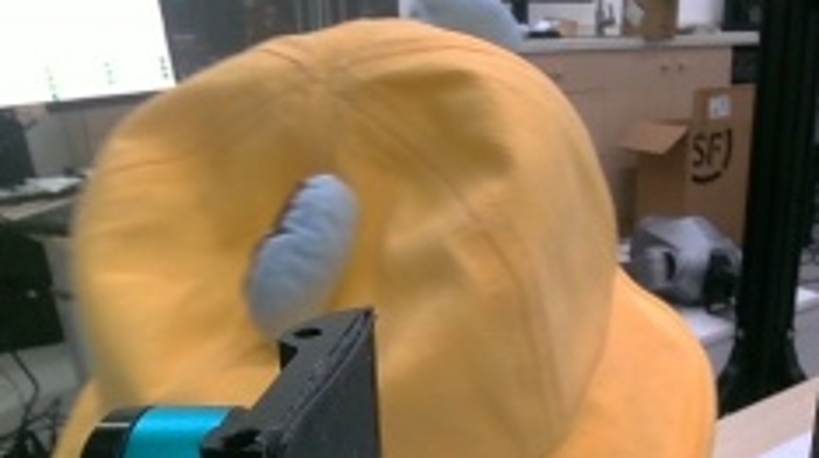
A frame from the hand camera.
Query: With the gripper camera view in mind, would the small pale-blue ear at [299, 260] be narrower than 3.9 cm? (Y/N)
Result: Y
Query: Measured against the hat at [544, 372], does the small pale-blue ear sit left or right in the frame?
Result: left
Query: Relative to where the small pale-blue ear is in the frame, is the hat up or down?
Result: down
